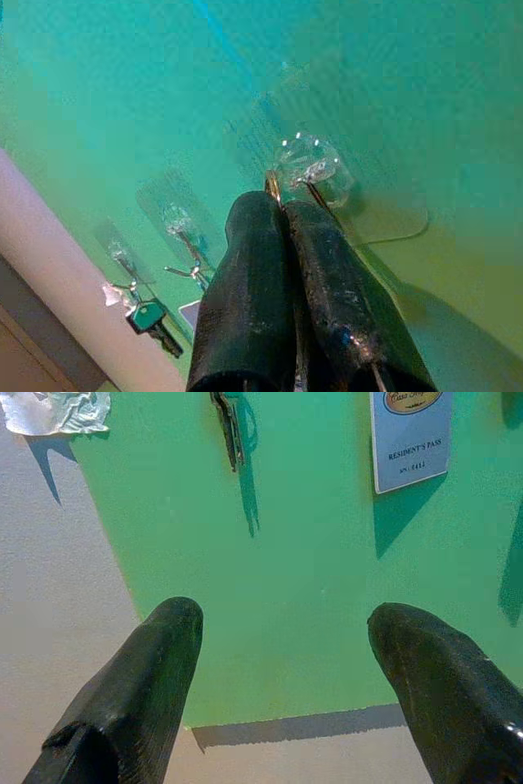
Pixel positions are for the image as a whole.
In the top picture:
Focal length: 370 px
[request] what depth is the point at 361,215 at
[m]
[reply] 0.107 m
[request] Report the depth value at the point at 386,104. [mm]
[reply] 85 mm
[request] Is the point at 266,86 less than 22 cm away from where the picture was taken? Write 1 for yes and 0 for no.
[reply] 1
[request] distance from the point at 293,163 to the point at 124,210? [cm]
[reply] 14.3 cm
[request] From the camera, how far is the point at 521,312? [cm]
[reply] 9.4 cm
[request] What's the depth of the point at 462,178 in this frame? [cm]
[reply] 8.4 cm
